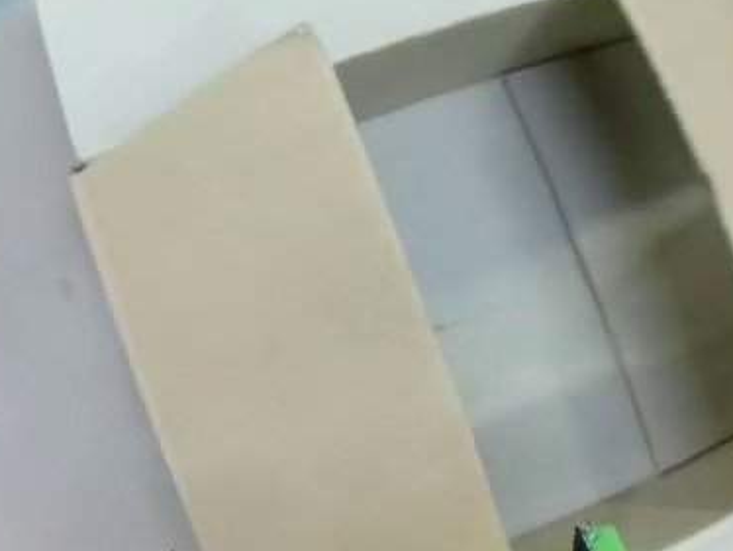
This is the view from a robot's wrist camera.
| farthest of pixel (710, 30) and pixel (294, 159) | pixel (710, 30) |
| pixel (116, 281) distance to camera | 27 cm |
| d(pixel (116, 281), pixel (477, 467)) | 16 cm |
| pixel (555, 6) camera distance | 32 cm |
